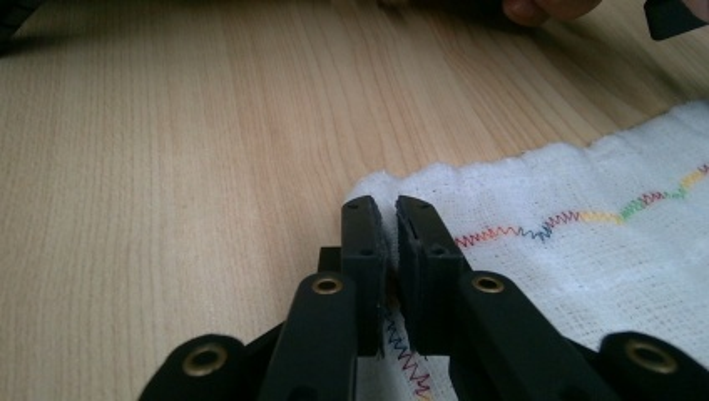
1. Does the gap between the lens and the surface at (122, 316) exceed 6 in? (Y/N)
N.
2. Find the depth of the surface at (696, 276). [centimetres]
9.5 cm.
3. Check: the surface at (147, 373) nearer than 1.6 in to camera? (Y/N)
N.
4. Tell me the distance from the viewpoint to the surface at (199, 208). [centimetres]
11.5 cm.
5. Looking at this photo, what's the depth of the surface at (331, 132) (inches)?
5.3 in.
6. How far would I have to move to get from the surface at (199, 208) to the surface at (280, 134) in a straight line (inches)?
1.5 in.
